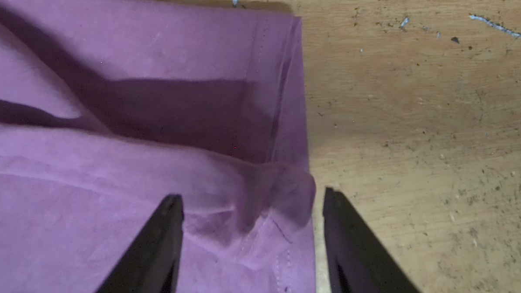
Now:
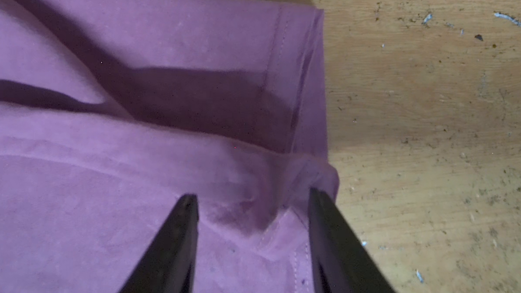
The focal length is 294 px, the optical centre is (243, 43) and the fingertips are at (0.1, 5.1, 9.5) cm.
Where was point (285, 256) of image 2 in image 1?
[267, 264]
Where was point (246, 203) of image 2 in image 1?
[224, 213]
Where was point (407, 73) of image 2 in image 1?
[386, 77]
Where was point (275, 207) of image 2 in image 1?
[253, 217]
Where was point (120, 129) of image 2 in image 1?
[96, 144]
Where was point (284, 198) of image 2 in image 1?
[262, 207]
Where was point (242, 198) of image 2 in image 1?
[221, 209]
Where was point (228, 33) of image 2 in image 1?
[207, 43]
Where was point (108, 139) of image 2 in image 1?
[84, 154]
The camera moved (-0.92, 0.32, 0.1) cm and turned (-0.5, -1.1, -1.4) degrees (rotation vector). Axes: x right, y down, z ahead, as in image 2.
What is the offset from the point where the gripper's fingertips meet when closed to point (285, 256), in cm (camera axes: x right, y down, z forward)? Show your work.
Match in image 1: (267, 264)
Lens distortion: small
Corrected for the turn = (267, 264) rotated by (0.5, 1.1, 1.4) degrees = (267, 261)
Parallax in x = 267 - 285 = -18 px
Pixels from centre = 267 - 243 = 24 px
Depth = (focal length · move right - pixels from centre · move ahead) / parallax = (294 · (-0.92) - 24 · 0.1) / (-18) = (-270.48 - 2.4) / (-18) = -272.88 / (-18) = 15.2 cm
Right of the camera ≈ 2.2 cm
Down from the camera ≈ 10.3 cm
Offset = (right, down, depth) - fingertips = (2.2, 10.3, 15.2) - (0.1, 5.1, 9.5) = (2.1, 5.2, 5.7) cm
Between the fingers? no
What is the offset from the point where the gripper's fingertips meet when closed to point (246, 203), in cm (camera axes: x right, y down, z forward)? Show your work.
Match in image 1: (224, 213)
Lens distortion: small
Corrected for the turn = (224, 213) rotated by (0.5, 1.1, 1.4) degrees = (226, 209)
Parallax in x = 226 - 246 = -20 px
Pixels from centre = 226 - 243 = -17 px
Depth = (focal length · move right - pixels from centre · move ahead) / parallax = (294 · (-0.92) - (-17) · 0.1) / (-20) = (-270.48 - (-1.7)) / (-20) = -268.78 / (-20) = 13.4 cm
Right of the camera ≈ 0.1 cm
Down from the camera ≈ 6.8 cm
Offset = (right, down, depth) - fingertips = (0.1, 6.8, 13.4) - (0.1, 5.1, 9.5) = (0.0, 1.7, 3.9) cm
Between the fingers? no
